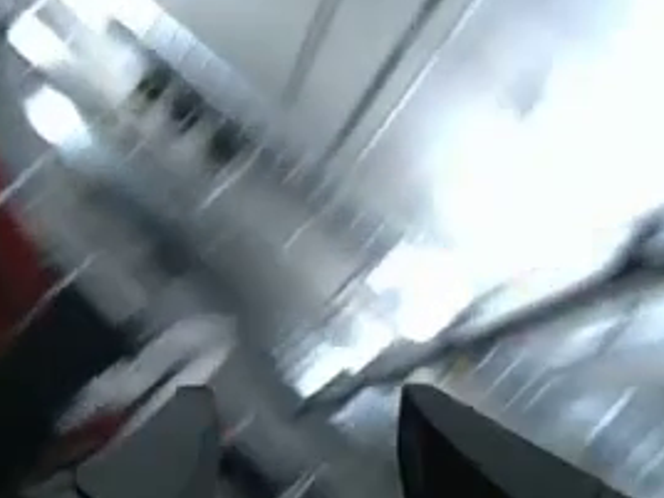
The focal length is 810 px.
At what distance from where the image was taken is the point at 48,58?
390.5 cm

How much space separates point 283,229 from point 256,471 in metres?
1.22

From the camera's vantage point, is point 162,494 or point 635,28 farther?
point 635,28

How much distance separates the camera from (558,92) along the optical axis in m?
2.56

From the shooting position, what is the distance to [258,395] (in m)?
4.01

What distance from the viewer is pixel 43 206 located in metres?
3.76

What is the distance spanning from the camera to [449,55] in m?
2.71

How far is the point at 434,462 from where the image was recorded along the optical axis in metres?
0.09

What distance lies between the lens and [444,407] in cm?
9.9

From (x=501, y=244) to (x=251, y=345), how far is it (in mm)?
1378

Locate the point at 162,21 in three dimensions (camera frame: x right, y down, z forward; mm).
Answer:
(-746, -992, 3477)

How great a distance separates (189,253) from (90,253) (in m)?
0.49

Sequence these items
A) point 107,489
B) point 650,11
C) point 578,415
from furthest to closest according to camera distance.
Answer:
point 578,415 → point 650,11 → point 107,489

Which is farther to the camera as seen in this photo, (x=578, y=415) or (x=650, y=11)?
(x=578, y=415)

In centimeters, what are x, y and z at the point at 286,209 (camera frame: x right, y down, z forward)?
(-24.1, -19.6, 403.5)

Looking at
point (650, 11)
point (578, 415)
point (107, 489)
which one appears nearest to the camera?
point (107, 489)

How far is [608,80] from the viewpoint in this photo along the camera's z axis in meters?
2.41

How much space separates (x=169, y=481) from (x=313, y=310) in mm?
4021

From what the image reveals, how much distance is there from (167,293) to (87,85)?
1123 mm

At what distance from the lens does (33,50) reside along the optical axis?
12.757ft

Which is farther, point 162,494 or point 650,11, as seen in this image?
point 650,11

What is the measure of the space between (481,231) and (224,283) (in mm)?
1339

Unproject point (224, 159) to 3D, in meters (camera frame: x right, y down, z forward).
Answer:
(-0.544, -0.440, 3.971)
